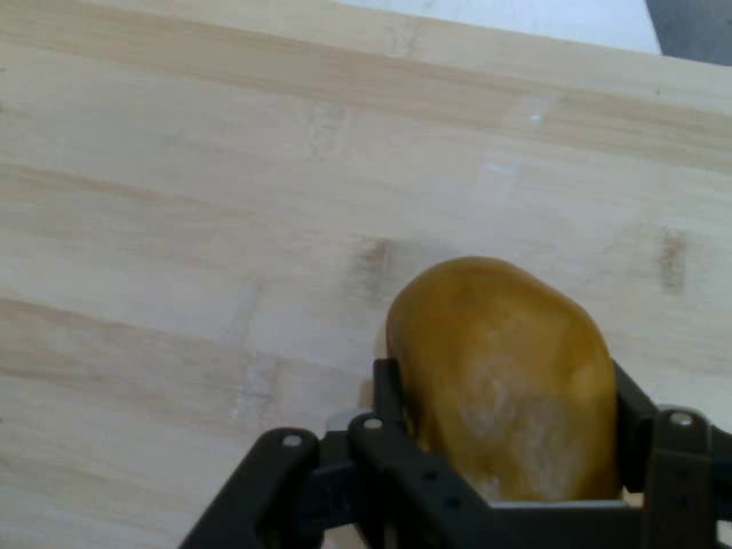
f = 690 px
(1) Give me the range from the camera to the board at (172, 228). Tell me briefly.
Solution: It's 0.242 m away.
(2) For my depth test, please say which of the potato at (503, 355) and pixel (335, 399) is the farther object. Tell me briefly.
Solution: It's pixel (335, 399).
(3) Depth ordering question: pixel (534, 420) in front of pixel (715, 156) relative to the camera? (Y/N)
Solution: Y.
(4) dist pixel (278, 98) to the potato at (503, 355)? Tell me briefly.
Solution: Close to 0.144 m.
